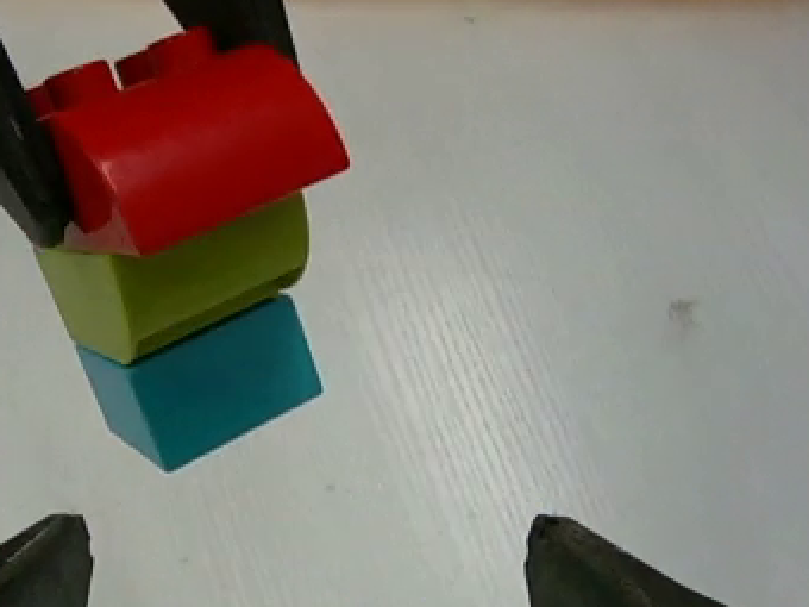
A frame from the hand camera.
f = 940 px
- Which lateral direction decreases the gripper's distance from the red lego at (208, 134)?
- left
- Which side of the gripper jaws is the teal lego at (177, 405) on in the image, right or left?
- left
- Horizontally in the image, which side of the lime green brick at (129, 305) is the gripper on?
- right
- Looking at the frame, which way is the lime green brick at (129, 305) from the red lego at (208, 134), up or down?
- down
- If someone slid the lime green brick at (129, 305) over to the teal lego at (177, 405), would it travel up or down in the frame?
- down
